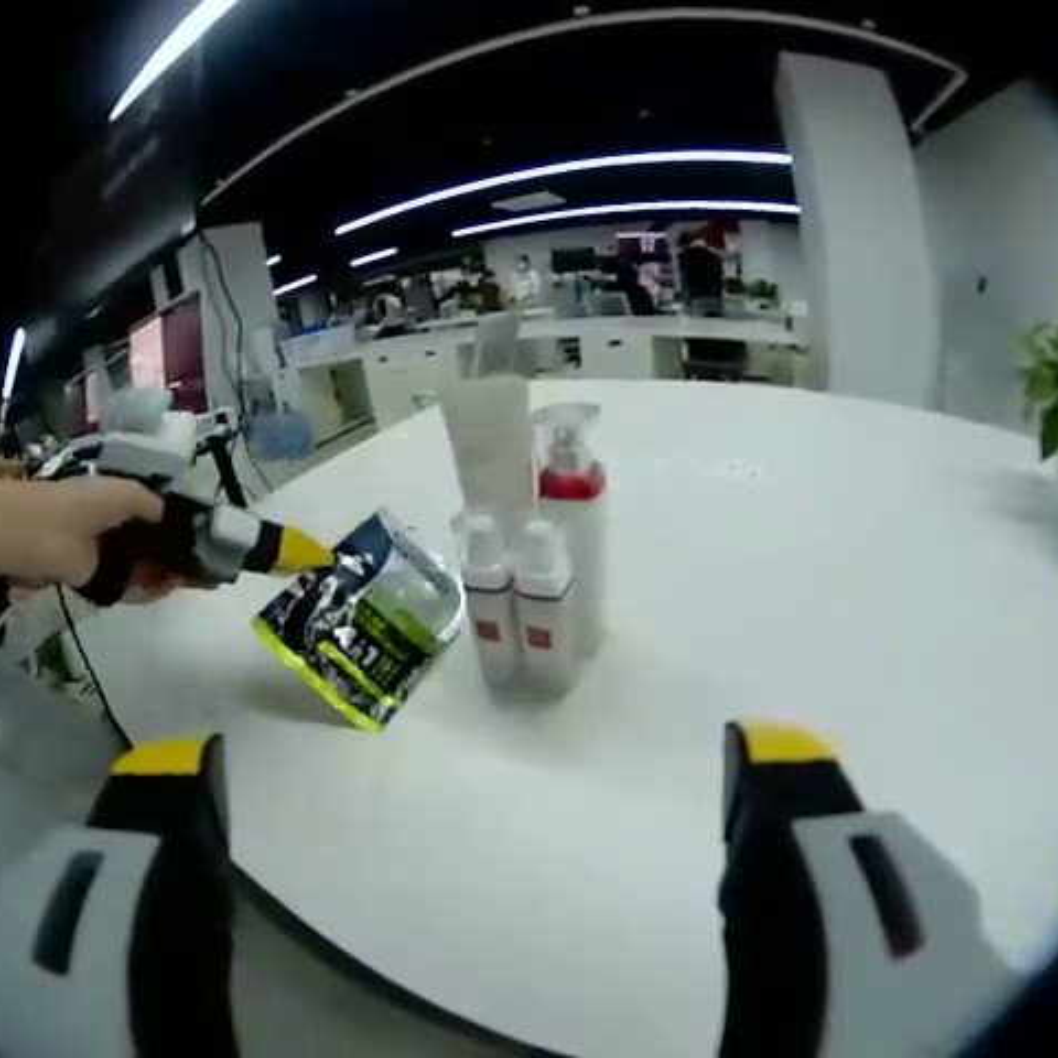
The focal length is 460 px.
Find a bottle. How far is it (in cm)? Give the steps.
Location: (545, 563)
Edges: (519, 610), (574, 604)
Apparent size = sqrt((574 - 519)^2 + (610 - 604)^2) = 55 px
Real size ≈ 3.1 cm
Depth = focal length * real size / apparent size = 460 * 3.1 / 55 = 25.9 cm
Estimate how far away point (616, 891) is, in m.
0.157
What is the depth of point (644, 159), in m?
3.138
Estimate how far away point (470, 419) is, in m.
0.274
